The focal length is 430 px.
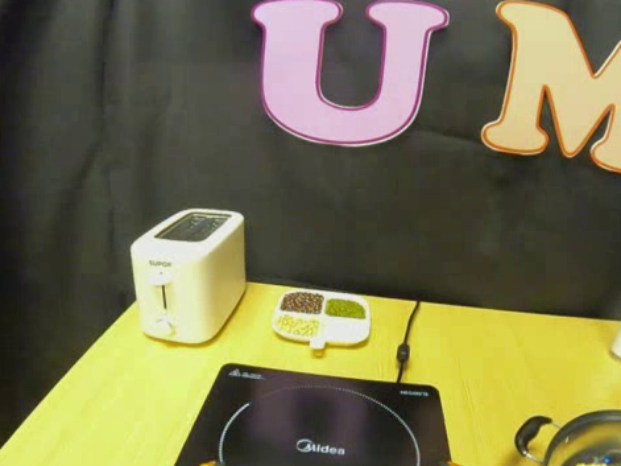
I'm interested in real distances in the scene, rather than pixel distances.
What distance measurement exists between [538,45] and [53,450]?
0.894 m

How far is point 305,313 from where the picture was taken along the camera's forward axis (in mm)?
661

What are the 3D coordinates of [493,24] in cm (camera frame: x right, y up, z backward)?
(27.2, 38.3, -53.9)

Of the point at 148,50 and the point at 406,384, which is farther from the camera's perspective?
the point at 148,50

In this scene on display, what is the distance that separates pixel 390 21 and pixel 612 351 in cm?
73.8

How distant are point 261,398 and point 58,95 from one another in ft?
2.194

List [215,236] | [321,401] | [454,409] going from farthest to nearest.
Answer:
1. [215,236]
2. [454,409]
3. [321,401]

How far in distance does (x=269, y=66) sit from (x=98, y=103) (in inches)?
12.92

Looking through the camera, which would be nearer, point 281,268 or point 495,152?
point 495,152

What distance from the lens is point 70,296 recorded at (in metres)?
0.725

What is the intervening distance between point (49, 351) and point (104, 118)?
525 mm

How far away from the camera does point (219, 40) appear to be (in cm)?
64.6

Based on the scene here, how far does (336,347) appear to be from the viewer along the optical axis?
23.15 inches

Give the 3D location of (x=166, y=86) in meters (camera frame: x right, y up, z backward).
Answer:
(-0.256, 0.305, -0.687)

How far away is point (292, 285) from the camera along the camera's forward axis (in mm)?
766

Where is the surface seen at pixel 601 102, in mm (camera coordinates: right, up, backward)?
(459, 264, -534)

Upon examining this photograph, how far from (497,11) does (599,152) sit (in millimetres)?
307

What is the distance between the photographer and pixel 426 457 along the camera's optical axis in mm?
336

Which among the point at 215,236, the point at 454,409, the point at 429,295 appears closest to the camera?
the point at 454,409

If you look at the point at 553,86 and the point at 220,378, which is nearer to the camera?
the point at 220,378

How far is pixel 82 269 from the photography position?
2.416 ft

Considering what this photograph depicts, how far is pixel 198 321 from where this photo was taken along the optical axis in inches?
21.83

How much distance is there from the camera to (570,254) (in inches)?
25.87
